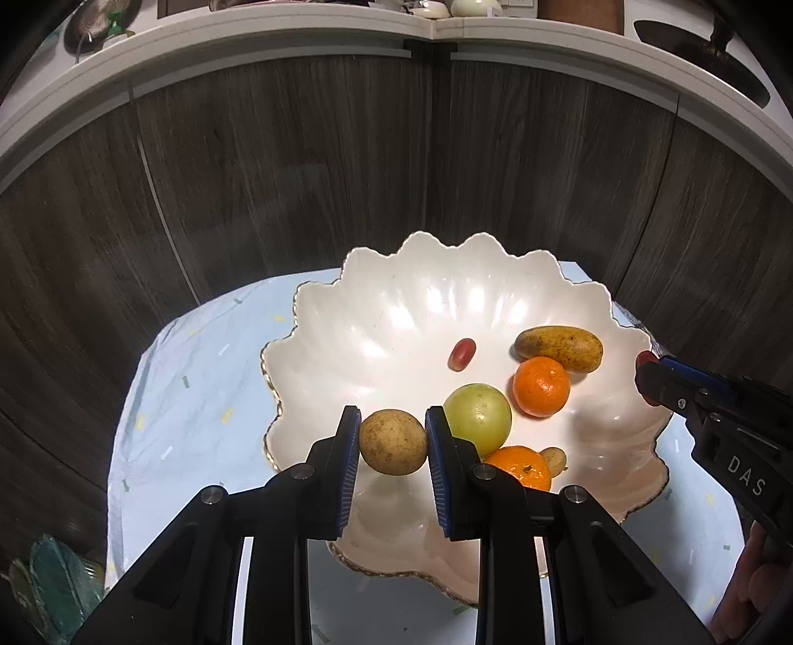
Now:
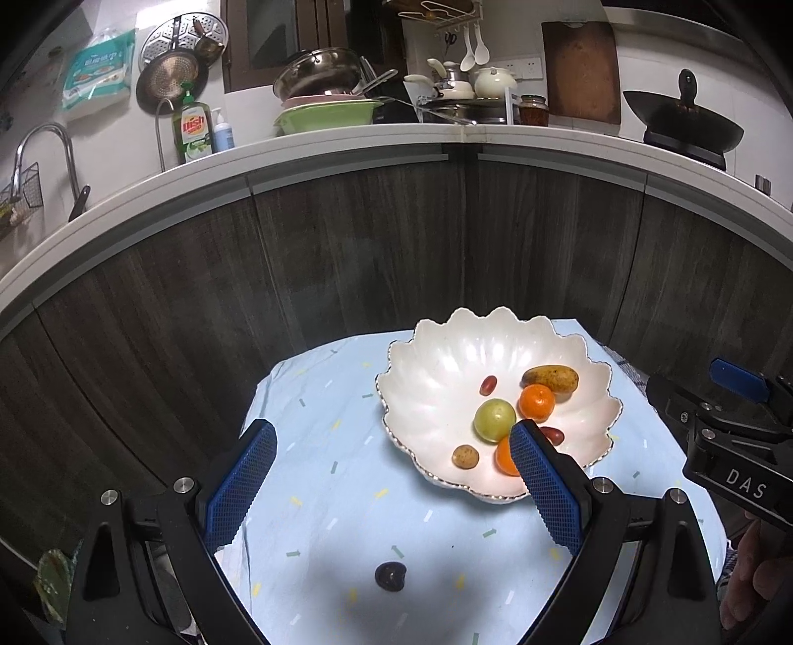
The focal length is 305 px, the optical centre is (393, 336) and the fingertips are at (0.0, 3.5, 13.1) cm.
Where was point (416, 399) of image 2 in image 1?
[341, 376]
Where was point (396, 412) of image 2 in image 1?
[299, 402]
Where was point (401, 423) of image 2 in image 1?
[305, 422]
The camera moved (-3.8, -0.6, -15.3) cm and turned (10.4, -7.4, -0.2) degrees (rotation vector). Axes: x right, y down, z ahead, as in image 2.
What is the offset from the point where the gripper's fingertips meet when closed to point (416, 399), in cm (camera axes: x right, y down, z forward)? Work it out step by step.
Same point in image 1: (341, 376)
Lens distortion: small
With the camera's turn undone = (341, 376) rotated by (-10.4, 7.4, 0.2) degrees = (379, 433)
Disparity in x = 379 - 416 = -37 px
Pixels from centre = 379 - 393 = -14 px
Depth = (focal length · move right - pixels from centre · move ahead) / disparity = (305 · (-3.8) - (-14) · (-15.3)) / (-37) = (-1159 - 214.2) / (-37) = -1373.2 / (-37) = 37.1 cm
Right of the camera ≈ 2.8 cm
Down from the camera ≈ 7.8 cm
Offset = (right, down, depth) - fingertips = (2.8, 7.8, 37.1) - (0.0, 3.5, 13.1) = (2.8, 4.3, 24.0) cm
Would closing now pinch that exact spot? no
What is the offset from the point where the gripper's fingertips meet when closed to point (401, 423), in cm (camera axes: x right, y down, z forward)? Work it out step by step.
Same point in image 1: (305, 422)
Lens distortion: small
With the camera's turn undone = (305, 422) rotated by (-10.4, 7.4, 0.2) degrees = (341, 482)
Disparity in x = 341 - 401 = -60 px
Pixels from centre = 341 - 393 = -52 px
Depth = (focal length · move right - pixels from centre · move ahead) / disparity = (305 · (-3.8) - (-52) · (-15.3)) / (-60) = (-1159 - 795.6) / (-60) = -1954.6 / (-60) = 32.6 cm
Right of the camera ≈ 0.9 cm
Down from the camera ≈ 9.6 cm
Offset = (right, down, depth) - fingertips = (0.9, 9.6, 32.6) - (0.0, 3.5, 13.1) = (0.9, 6.1, 19.5) cm
Would closing now pinch that exact spot? no
